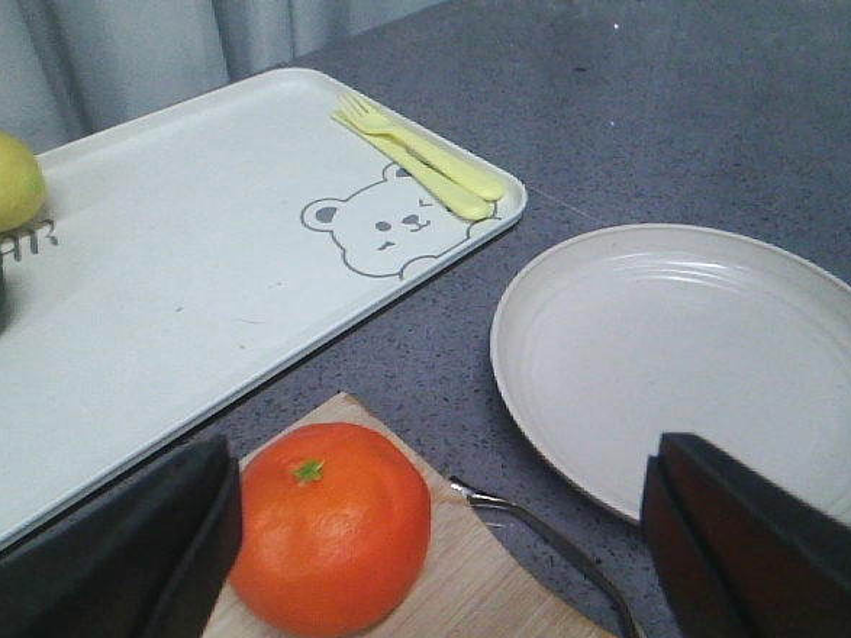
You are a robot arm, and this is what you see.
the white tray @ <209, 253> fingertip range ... 34.2 cm
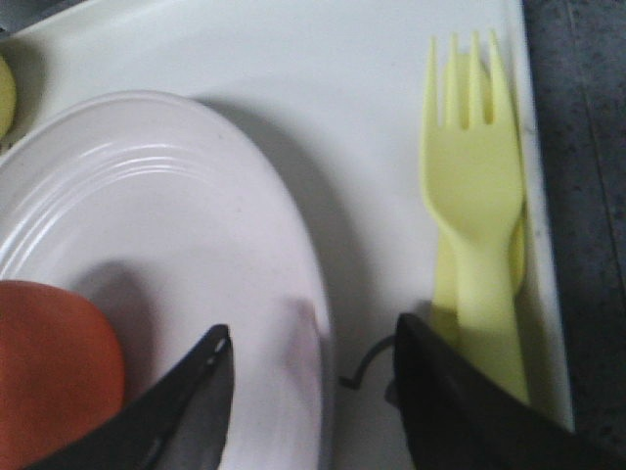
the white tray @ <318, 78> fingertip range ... 9.7 cm
